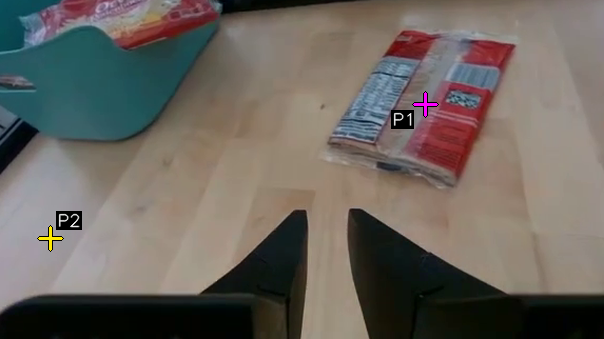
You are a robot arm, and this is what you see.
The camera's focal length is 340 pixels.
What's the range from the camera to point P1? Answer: 0.276 meters
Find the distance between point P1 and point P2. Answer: 0.337 meters
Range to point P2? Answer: 0.289 meters
